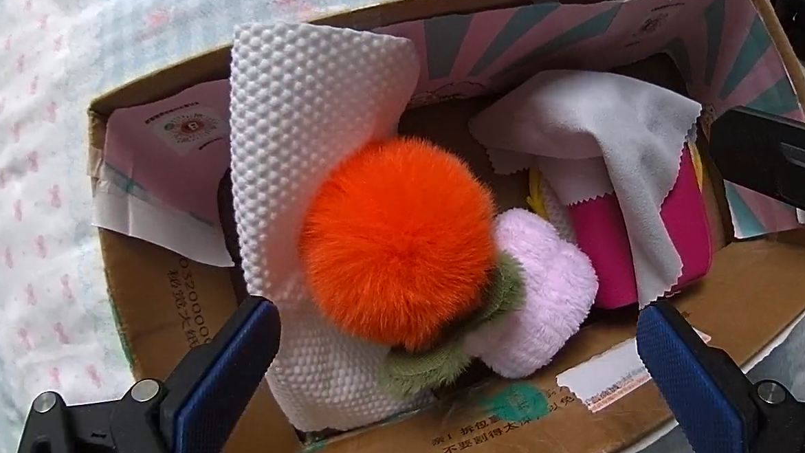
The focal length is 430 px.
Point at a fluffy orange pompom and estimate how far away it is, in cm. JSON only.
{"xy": [397, 245], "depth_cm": 13.0}
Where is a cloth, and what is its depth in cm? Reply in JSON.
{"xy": [580, 124], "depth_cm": 16.1}
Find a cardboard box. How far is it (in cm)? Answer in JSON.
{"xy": [492, 444], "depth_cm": 14.3}
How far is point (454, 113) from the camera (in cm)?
23.0
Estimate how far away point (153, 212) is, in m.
0.14
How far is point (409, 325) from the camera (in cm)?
13.1
